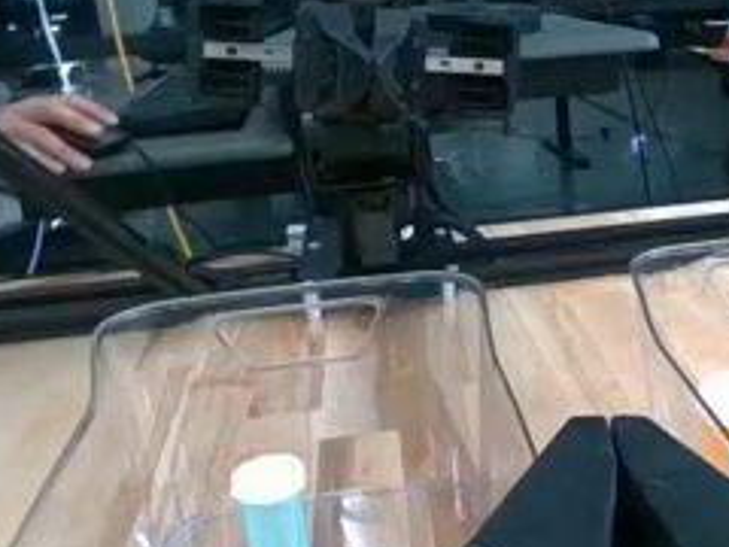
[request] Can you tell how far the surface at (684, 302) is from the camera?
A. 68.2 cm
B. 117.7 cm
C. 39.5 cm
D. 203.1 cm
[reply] A
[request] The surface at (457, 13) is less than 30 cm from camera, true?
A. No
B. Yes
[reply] A
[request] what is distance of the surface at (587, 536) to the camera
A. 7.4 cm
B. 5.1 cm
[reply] A
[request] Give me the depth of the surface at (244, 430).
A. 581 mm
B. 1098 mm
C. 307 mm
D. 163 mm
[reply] A
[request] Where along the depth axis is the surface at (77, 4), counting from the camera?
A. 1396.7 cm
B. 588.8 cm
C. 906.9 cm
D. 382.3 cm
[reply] D
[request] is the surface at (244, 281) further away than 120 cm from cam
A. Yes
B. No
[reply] B
